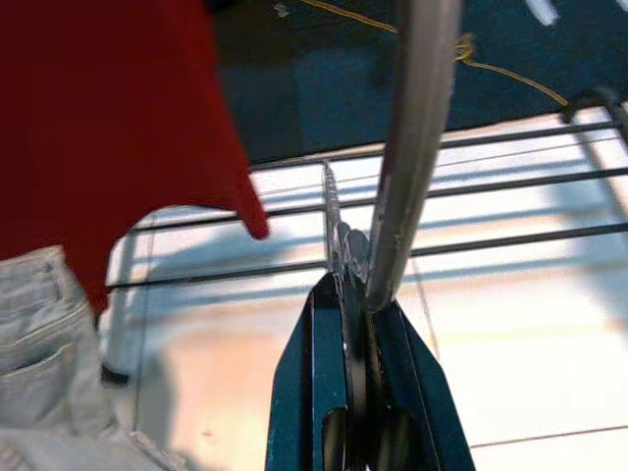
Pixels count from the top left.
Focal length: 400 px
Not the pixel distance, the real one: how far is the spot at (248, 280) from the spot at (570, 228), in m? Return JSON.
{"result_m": 0.626}
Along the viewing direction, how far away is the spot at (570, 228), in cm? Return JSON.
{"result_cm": 76.1}
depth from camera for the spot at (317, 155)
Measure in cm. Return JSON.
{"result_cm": 88.0}
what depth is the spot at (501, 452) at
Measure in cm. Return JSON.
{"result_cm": 59.8}
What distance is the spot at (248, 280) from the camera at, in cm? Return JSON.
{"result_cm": 76.3}
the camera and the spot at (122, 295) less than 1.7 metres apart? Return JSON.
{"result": true}
